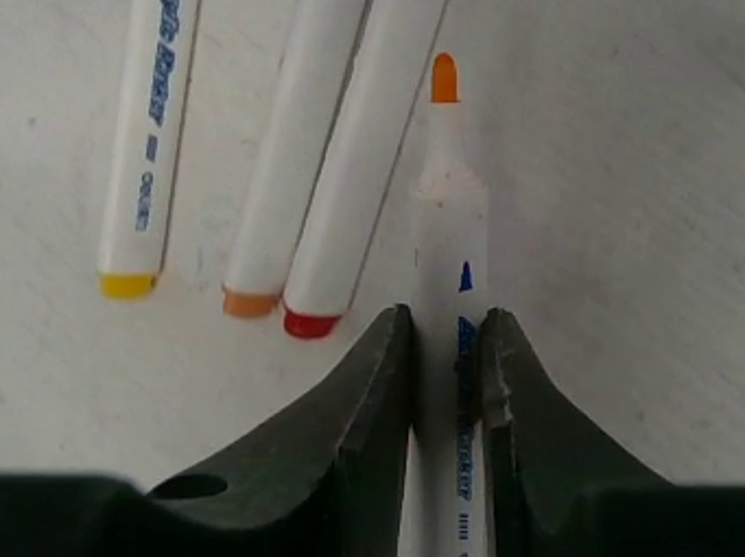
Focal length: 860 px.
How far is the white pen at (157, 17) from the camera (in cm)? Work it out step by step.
Physical span ≈ 1.2 cm
Edge pixels: (132, 14), (195, 22)
Apparent span = √((195 - 132)² + (22 - 14)²) = 64 px
Depth = focal length · physical span / apparent span = 860 · 1.2 / 64 = 16.1 cm
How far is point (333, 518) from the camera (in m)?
0.069
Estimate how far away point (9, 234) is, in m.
0.200
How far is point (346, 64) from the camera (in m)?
0.159
